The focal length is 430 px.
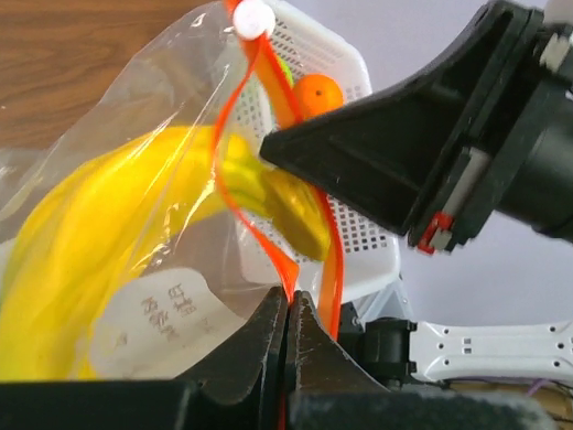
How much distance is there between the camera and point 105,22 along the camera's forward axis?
436 millimetres

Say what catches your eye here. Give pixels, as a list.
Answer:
- orange-red zipper (331, 269)

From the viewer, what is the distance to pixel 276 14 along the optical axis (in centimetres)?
50.1

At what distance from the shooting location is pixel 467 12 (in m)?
0.602

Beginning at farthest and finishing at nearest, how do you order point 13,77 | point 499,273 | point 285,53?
1. point 499,273
2. point 285,53
3. point 13,77

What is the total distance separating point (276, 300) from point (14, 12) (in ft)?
1.252

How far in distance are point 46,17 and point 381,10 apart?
47.6 centimetres

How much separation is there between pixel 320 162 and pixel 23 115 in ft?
0.929

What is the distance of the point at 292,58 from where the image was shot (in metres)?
0.592

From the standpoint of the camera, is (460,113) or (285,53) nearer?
(460,113)

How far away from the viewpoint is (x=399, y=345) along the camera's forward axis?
0.501m

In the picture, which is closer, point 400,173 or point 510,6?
point 510,6

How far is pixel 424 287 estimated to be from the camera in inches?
32.24

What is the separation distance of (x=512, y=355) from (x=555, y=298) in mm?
332

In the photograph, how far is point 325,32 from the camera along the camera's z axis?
1.870ft

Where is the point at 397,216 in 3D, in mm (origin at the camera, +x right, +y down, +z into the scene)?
(51, 1, 194)

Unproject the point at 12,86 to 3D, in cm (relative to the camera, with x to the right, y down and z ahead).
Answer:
(-21.9, -10.3, 35.8)

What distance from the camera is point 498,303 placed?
2.443 ft
